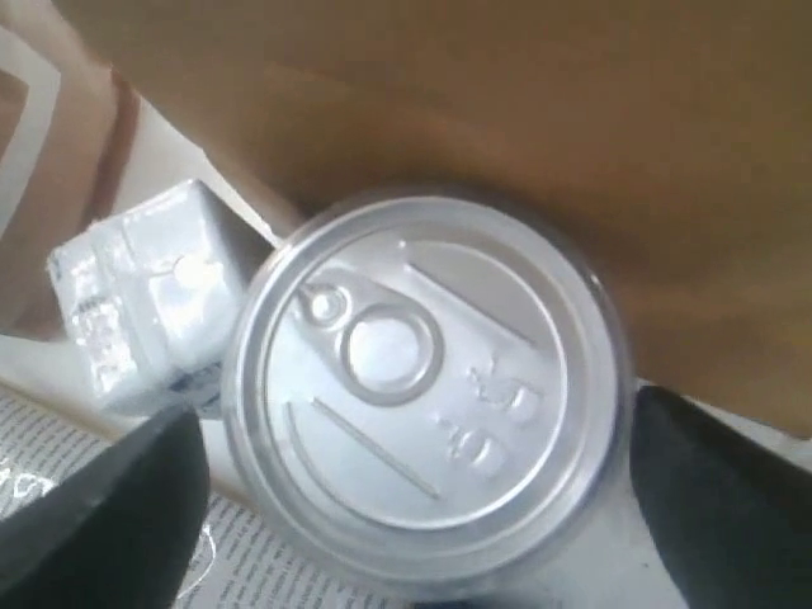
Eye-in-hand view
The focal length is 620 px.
### Distance of the silver pull-tab lid at (419, 393) from the gripper fingertips?
0.7 in

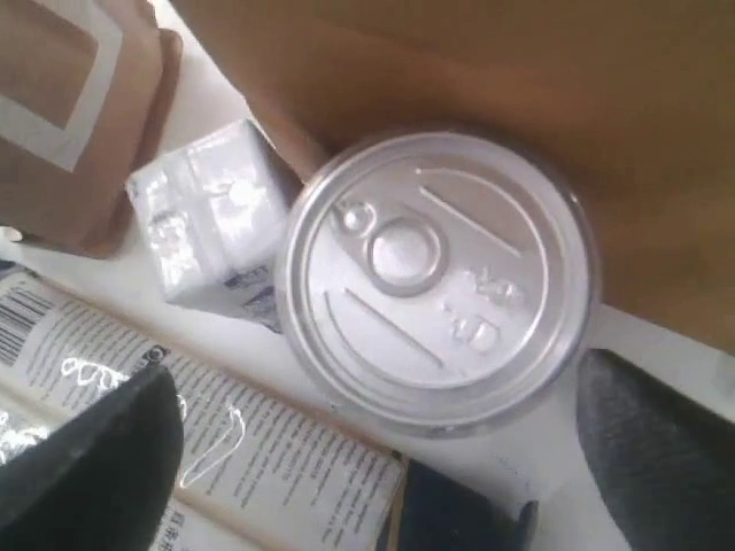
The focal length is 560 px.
### Distance of the silver lid at (436, 277) from the gripper fingertips?
1.3 in

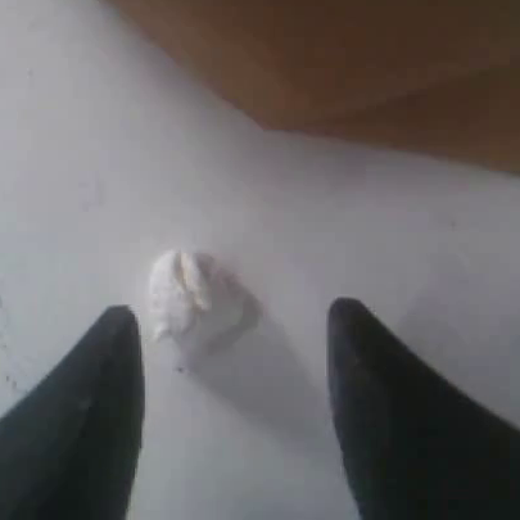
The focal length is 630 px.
### Distance of the crumpled white scrap at (182, 290) from the gripper fingertips?
1.3 in

